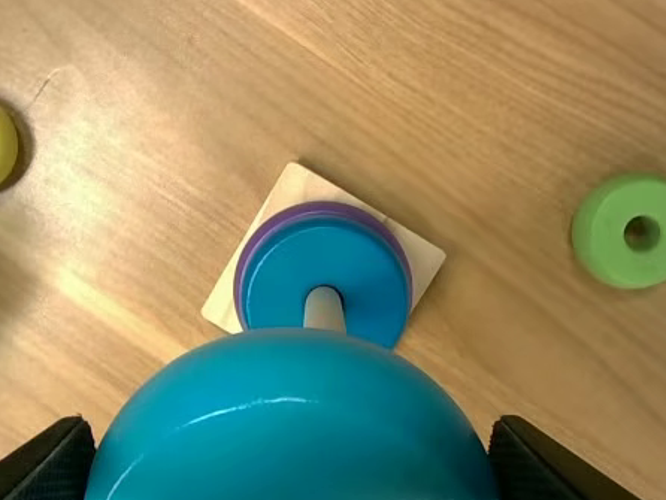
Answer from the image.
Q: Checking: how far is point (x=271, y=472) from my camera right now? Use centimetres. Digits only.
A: 7.9
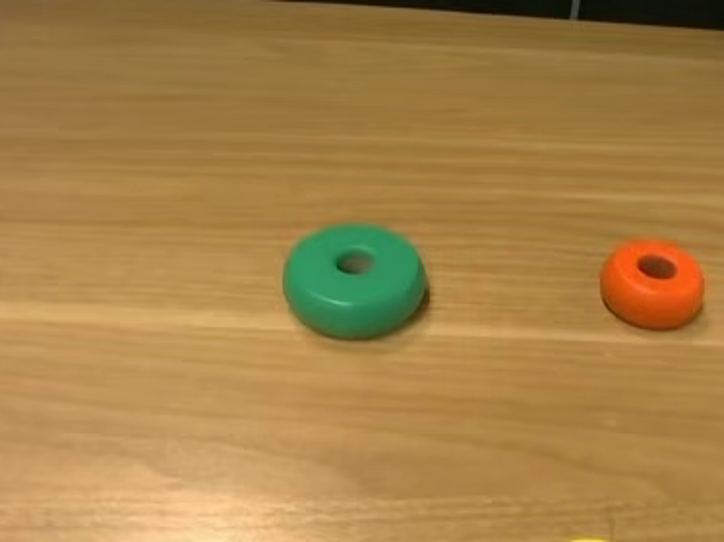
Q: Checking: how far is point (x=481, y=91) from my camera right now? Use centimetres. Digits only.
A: 48.1
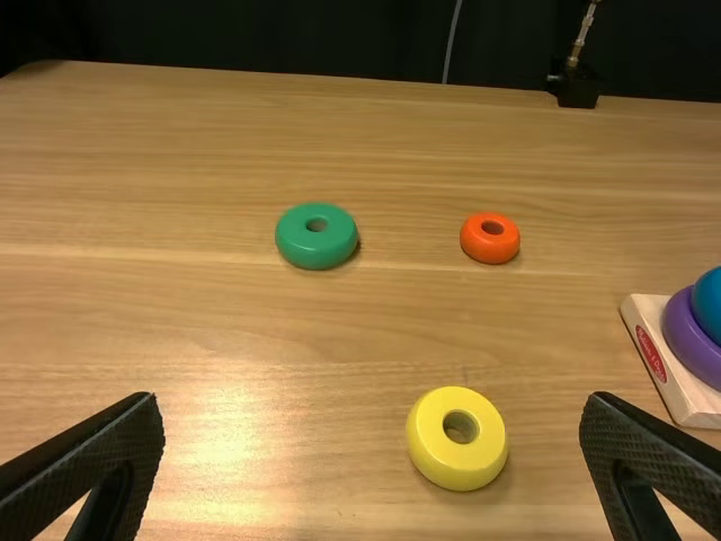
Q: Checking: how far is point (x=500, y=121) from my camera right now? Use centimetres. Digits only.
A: 50.2
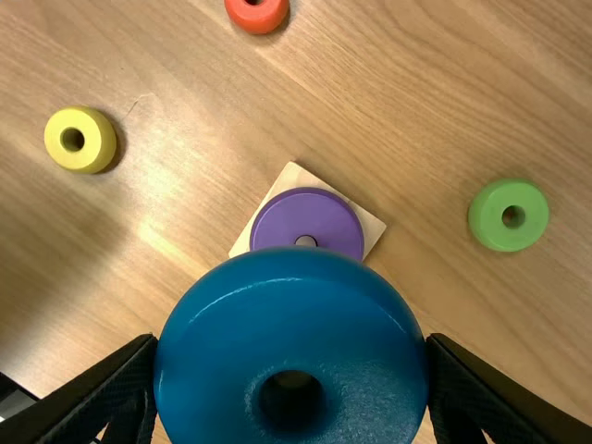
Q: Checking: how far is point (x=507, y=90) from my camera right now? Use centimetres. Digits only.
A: 25.6
